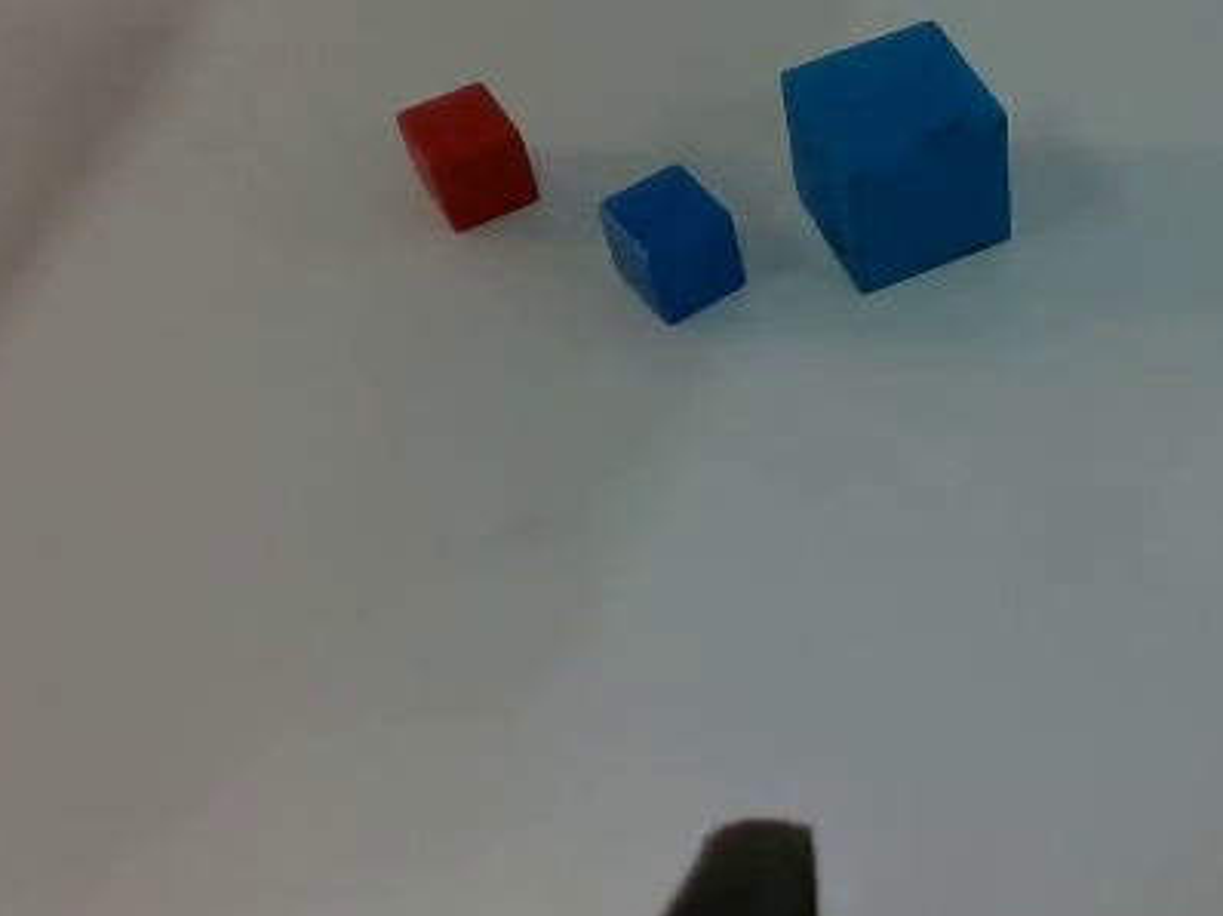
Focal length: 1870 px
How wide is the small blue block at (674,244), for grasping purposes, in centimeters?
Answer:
3.7 centimeters.
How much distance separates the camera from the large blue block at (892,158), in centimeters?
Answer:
51.3 centimeters.
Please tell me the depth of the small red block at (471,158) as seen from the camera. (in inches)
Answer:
22.0 inches.
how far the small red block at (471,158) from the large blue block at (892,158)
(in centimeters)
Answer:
13.4 centimeters.
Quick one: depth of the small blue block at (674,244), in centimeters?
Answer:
52.7 centimeters.
